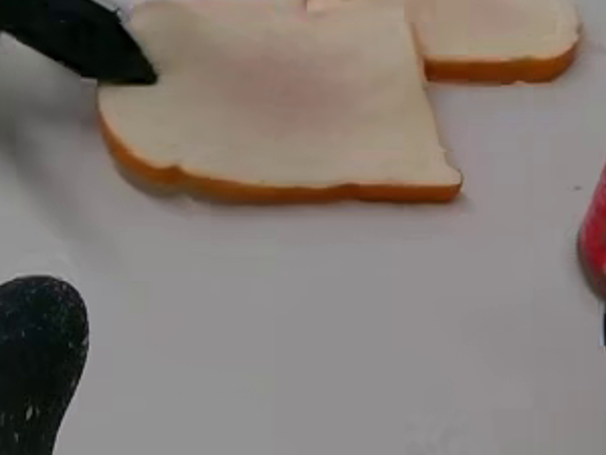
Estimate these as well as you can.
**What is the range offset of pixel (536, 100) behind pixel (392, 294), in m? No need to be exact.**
Compared with pixel (392, 294), pixel (536, 100) is farther from the lens by 0.09m.

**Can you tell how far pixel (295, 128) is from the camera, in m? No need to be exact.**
The range from the camera to pixel (295, 128) is 0.34m.

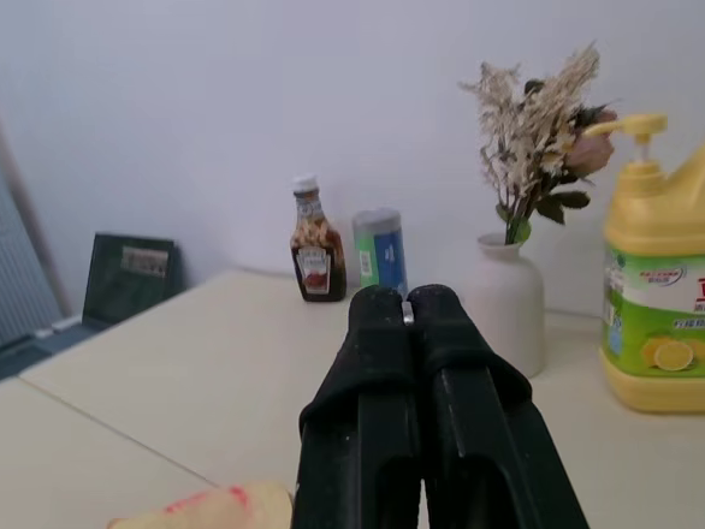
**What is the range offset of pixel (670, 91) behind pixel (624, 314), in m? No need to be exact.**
Compared with pixel (624, 314), pixel (670, 91) is farther from the lens by 0.07m.

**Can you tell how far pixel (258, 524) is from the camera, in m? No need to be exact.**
The range from the camera to pixel (258, 524) is 0.34m.

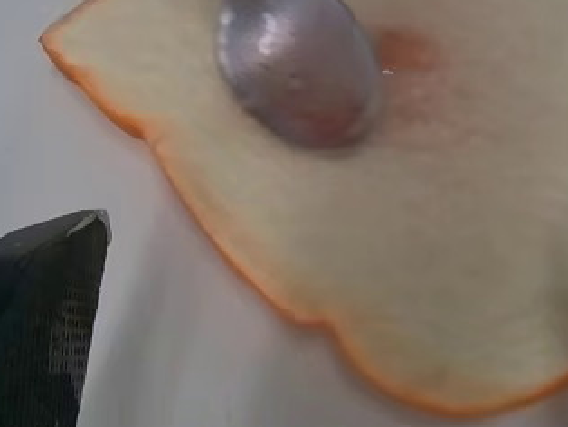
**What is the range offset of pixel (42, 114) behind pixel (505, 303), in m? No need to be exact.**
Compared with pixel (505, 303), pixel (42, 114) is farther from the lens by 0.04m.

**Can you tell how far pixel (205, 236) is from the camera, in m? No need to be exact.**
The range from the camera to pixel (205, 236) is 0.15m.

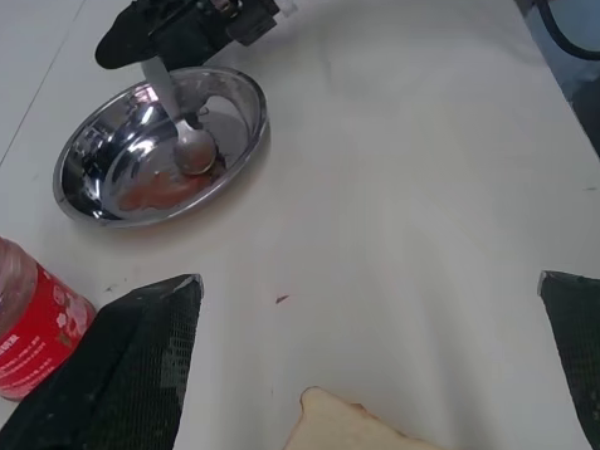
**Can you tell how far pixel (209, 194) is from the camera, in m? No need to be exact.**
The range from the camera to pixel (209, 194) is 0.27m.

